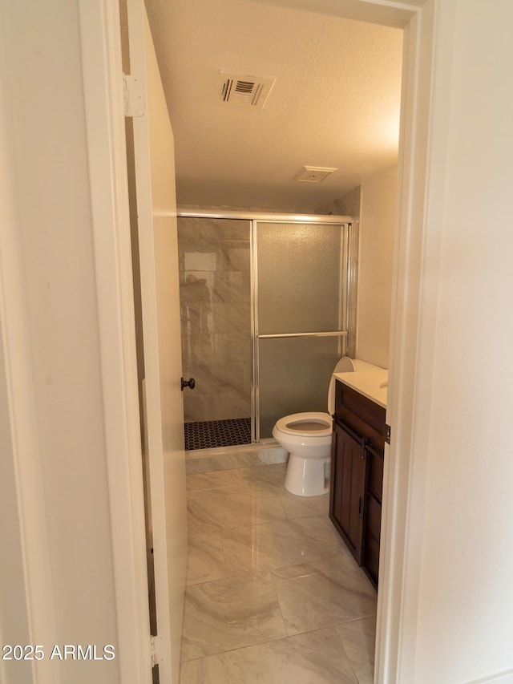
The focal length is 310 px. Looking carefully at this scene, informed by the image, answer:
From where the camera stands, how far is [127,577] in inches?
29.3

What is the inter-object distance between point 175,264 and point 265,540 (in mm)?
1552

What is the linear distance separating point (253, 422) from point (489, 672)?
180 cm

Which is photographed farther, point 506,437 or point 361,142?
point 361,142

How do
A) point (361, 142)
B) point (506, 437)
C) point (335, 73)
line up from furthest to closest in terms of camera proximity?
point (361, 142)
point (335, 73)
point (506, 437)

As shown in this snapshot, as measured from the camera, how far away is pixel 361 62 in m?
1.15

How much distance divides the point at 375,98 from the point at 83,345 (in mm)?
1533

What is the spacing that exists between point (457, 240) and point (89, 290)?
0.91 m

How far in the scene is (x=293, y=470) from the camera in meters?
2.18

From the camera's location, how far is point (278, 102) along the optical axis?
4.50 feet

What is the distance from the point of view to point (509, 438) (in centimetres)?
96

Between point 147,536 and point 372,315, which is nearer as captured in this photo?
point 147,536

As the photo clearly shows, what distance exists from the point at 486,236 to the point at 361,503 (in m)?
1.24

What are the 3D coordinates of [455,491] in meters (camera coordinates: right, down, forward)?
(0.59, 0.44, 0.93)

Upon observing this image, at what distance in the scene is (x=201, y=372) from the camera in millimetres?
3242

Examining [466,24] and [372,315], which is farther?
[372,315]

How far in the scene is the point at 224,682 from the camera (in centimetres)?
110

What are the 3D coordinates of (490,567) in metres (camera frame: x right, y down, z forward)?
(0.76, 0.73, 1.02)

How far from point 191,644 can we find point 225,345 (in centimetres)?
233

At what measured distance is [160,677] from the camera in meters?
0.90

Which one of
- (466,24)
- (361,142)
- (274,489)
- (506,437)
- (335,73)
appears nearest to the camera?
(466,24)

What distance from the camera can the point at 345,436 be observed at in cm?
164

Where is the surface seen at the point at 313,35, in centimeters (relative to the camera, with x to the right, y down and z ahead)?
(19, -100, 102)
